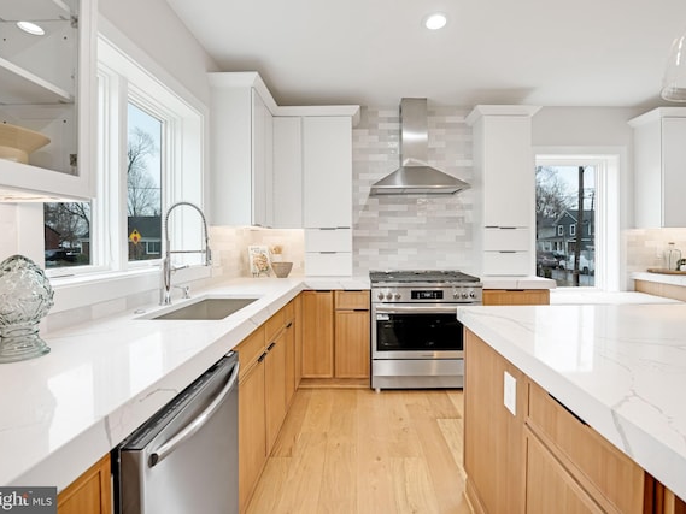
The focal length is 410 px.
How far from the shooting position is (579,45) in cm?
271

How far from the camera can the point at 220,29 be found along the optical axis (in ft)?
8.52

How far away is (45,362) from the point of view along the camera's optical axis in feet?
3.58

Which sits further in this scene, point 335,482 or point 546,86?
point 546,86

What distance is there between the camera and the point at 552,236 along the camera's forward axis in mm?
4045

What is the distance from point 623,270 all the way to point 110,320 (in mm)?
4290

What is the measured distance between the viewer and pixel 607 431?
2.28 ft

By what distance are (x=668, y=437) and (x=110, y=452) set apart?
38.0 inches

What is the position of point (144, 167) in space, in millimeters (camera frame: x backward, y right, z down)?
(-2564, -1220, -549)

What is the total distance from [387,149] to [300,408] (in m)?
2.44

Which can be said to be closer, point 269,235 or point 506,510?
point 506,510

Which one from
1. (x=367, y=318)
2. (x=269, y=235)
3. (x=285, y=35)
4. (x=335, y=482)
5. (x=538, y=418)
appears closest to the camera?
(x=538, y=418)

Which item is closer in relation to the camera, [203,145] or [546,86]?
[203,145]

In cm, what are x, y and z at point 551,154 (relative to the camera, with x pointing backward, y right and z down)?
(-388, 203, -99)

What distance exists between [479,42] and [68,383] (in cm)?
289

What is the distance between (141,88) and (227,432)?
1939 mm

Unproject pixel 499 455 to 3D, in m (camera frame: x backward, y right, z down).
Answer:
(-1.38, 0.54, 0.68)

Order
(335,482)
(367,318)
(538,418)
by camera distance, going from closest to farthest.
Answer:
(538,418), (335,482), (367,318)

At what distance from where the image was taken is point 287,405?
2.64 m

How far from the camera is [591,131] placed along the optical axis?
386cm

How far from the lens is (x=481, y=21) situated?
244 centimetres

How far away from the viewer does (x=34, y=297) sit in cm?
116

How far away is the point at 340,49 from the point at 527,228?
7.08ft
